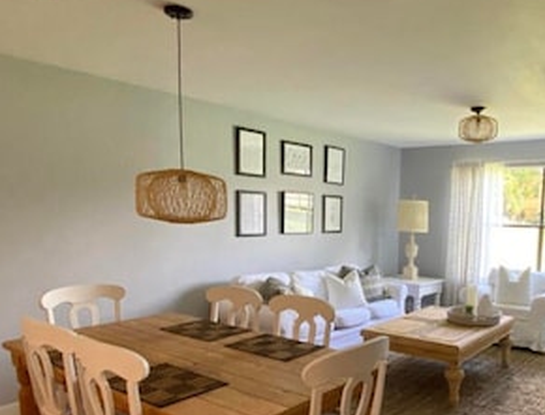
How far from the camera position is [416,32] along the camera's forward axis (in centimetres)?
259

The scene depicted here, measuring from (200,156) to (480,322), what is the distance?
2.82 metres

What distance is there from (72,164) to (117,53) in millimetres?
901

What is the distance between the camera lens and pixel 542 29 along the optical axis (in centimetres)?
236

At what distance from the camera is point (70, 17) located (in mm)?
2906

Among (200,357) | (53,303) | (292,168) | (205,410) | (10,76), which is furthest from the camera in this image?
(292,168)

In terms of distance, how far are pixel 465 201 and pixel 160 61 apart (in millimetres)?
4168

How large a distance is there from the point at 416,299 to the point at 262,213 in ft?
7.45

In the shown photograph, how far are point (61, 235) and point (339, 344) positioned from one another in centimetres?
223

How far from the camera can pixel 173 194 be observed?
2.68m

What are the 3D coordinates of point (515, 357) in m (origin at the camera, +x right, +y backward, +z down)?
(2.41, -4.38, 1.48)

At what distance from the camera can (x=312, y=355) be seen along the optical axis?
2347mm

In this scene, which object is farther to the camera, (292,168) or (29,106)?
(292,168)

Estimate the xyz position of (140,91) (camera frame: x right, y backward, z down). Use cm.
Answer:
(-92, -430, -84)

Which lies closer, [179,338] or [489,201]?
[179,338]

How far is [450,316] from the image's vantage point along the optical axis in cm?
413

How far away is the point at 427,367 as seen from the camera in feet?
13.8

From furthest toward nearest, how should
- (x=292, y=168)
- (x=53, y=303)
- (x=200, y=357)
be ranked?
(x=292, y=168) → (x=53, y=303) → (x=200, y=357)

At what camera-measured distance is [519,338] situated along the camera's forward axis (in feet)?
15.2

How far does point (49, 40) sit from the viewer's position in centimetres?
331

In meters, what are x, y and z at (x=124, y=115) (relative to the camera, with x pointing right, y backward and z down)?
(-1.02, -4.21, -0.64)

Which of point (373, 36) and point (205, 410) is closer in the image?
point (205, 410)

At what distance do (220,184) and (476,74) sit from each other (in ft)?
5.85
